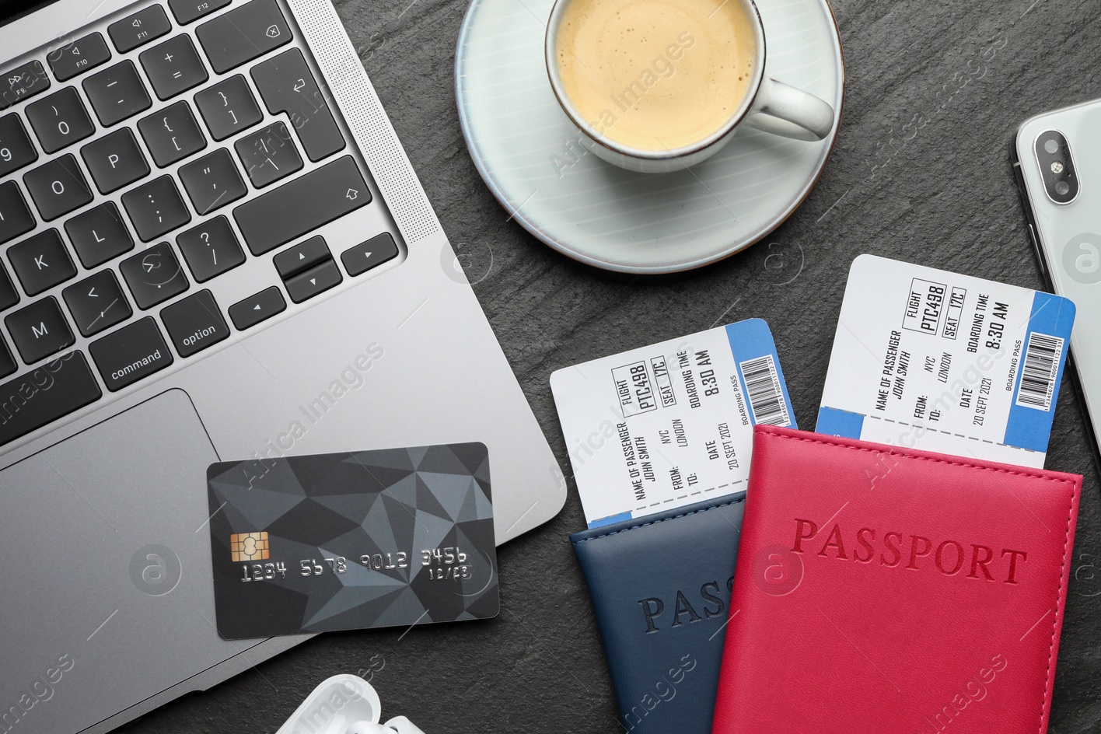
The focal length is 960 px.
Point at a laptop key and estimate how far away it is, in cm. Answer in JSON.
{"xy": [302, 204], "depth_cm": 28.1}
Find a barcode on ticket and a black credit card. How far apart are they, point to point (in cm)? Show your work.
Barcode on ticket: at (1039, 371), depth ≈ 30.7 cm
Black credit card: at (352, 540), depth ≈ 29.5 cm
Gap in the image plane ≈ 22.3 cm
Depth gap = 30.7 - 29.5 = 1.2 cm
Total distance = √(gap in the image plane² + depth gap²) = √(22.3² + 1.2²) = 22.3 cm
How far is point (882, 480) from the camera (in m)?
0.295
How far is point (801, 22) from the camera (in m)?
0.291
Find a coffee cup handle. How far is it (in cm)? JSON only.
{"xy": [790, 112], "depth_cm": 27.3}
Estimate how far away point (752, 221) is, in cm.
28.9
